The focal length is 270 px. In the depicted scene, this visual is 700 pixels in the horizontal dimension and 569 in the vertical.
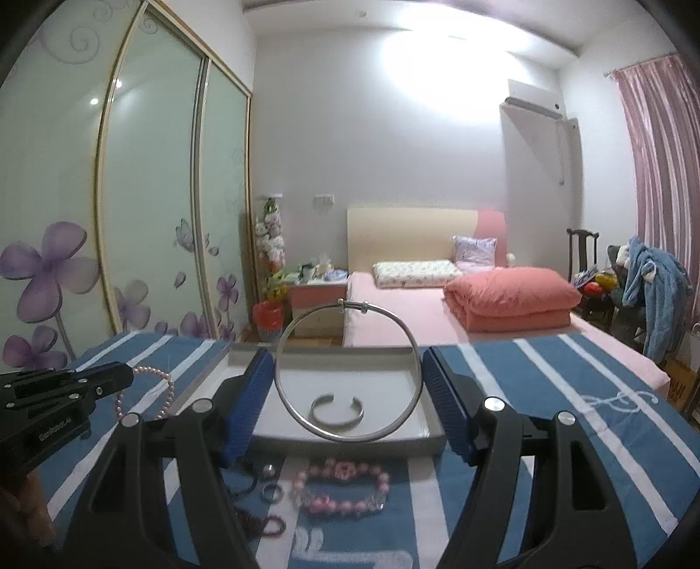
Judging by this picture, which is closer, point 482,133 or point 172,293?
point 172,293

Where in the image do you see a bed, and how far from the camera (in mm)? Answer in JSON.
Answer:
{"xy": [416, 315], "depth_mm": 1413}

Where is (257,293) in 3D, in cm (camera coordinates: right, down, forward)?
(-84.1, 7.9, 239.4)

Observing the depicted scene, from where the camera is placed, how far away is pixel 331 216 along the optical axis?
7.459 ft

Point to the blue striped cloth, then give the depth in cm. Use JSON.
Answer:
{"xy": [547, 394], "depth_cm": 29.6}

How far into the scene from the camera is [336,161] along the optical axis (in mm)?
2160

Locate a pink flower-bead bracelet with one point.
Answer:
(340, 485)

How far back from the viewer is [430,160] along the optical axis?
2.129m

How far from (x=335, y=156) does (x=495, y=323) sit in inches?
72.37

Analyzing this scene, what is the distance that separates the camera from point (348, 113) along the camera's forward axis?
204.7cm

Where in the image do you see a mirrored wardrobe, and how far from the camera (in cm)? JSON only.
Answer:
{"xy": [153, 197], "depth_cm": 103.1}

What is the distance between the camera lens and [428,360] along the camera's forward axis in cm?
11.4

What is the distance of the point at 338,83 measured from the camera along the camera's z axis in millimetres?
1970

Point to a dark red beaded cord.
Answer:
(263, 521)

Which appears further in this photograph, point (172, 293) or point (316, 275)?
point (316, 275)

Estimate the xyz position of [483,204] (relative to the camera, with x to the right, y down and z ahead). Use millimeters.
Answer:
(1251, -749, 2195)

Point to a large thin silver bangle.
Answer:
(302,419)

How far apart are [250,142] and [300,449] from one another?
2.547 metres

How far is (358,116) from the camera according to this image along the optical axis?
205.2cm

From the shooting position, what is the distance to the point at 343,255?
7.699 ft

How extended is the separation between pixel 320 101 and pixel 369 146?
2.111ft

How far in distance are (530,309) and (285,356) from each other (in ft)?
3.869

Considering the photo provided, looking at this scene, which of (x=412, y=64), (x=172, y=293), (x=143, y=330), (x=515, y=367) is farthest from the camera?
(x=412, y=64)
